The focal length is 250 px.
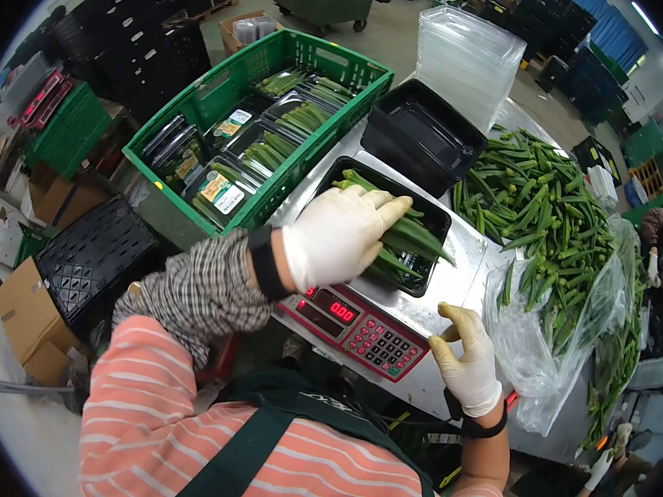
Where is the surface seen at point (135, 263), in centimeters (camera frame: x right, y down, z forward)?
(-84.4, 6.1, 85.3)

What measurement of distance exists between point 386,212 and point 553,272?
1.977 feet

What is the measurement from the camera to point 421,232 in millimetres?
244

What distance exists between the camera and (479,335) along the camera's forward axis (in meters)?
0.23

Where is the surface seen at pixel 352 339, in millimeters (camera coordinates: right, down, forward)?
(34, 151, 402)

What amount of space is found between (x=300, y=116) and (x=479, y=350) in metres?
0.62

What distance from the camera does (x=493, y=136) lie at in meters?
0.62

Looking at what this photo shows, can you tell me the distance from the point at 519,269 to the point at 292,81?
815 millimetres

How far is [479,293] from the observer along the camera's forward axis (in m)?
0.49

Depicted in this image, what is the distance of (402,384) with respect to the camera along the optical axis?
43.2 cm

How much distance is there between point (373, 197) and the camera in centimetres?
23.9

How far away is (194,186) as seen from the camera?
1.693 ft

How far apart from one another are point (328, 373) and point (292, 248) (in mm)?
1121

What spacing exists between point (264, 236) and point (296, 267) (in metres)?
0.04

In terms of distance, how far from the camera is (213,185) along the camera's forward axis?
501mm

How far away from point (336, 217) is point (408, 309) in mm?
222

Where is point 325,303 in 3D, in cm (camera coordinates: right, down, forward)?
(-1.0, 8.8, 40.4)

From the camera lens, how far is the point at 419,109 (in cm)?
44.5
